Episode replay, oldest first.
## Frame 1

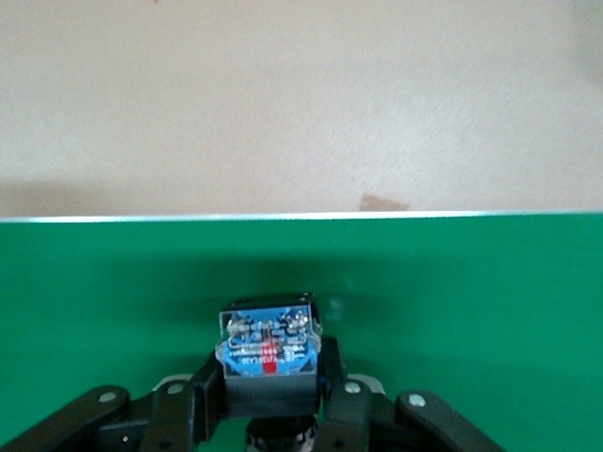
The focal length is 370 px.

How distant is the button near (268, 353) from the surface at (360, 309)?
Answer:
It's about 0.05 m.
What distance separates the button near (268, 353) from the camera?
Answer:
It's roughly 0.13 m from the lens.
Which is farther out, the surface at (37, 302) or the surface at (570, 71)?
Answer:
Looks like the surface at (570, 71).
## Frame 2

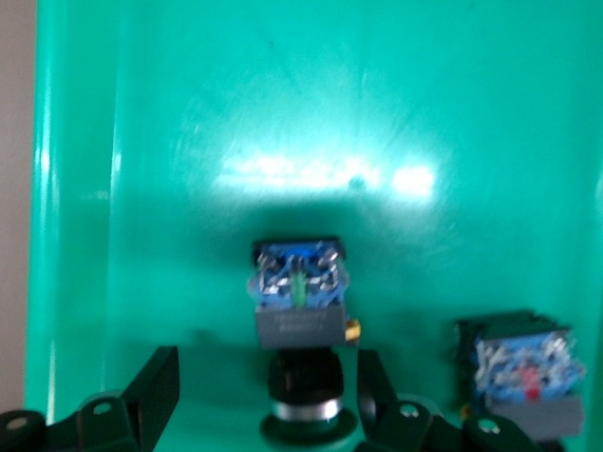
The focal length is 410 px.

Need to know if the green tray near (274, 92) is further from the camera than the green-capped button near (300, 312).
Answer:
Yes
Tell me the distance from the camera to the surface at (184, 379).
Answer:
That's 0.18 m.
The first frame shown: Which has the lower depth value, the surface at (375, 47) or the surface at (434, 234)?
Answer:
The nearer one is the surface at (434, 234).
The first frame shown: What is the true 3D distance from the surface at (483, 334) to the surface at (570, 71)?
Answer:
I'd say 0.17 m.
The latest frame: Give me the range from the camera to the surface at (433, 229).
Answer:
The camera is 0.17 m from the surface at (433, 229).
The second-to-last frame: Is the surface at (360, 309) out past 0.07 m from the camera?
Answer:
Yes
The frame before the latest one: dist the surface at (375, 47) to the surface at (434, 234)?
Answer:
Roughly 0.13 m in a straight line.
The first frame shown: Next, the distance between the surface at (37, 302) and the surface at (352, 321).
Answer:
approx 0.15 m
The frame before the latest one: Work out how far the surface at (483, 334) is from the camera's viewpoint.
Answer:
Maybe 0.15 m.
